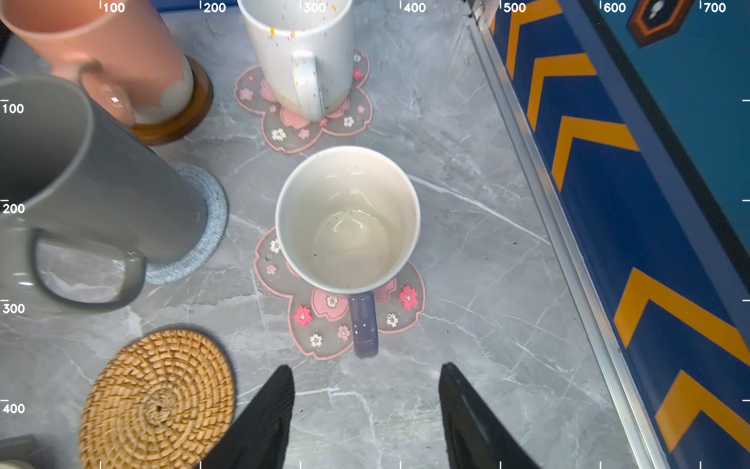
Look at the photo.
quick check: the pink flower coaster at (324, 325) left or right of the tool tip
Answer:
left
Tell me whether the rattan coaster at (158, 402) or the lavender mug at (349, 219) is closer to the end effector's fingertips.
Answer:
the lavender mug
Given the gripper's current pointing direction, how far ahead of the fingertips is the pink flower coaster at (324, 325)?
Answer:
10.2 cm
